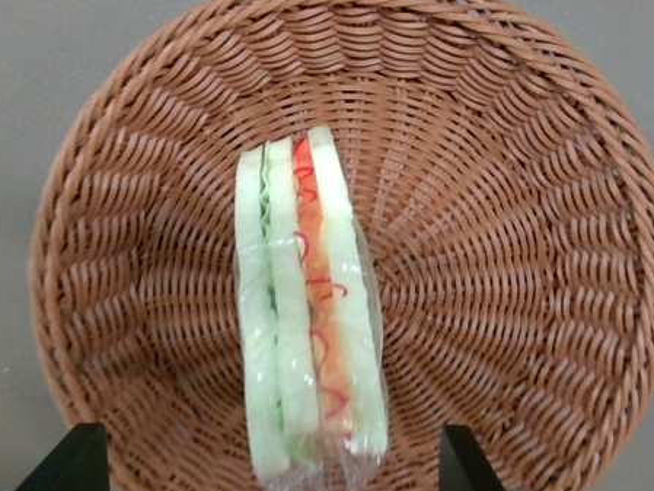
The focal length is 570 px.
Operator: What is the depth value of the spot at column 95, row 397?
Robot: 0.270 meters.
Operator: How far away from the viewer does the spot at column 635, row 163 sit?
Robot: 0.244 meters.
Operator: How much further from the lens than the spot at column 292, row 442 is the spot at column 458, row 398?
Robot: 0.117 meters.
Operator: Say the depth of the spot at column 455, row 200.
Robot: 0.286 meters.
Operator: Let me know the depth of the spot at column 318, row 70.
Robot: 0.278 meters.
